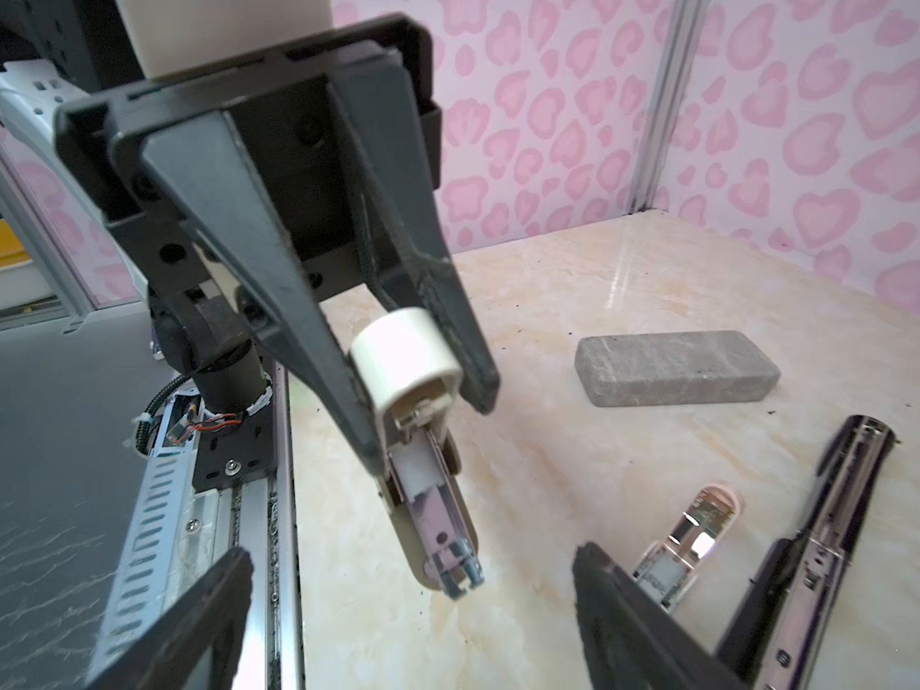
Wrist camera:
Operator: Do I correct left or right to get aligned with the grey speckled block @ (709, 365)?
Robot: right
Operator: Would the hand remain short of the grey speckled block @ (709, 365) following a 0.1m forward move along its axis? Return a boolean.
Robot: true
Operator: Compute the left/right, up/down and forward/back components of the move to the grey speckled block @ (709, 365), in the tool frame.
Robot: right: 0.279m, then down: 0.088m, then forward: 0.245m
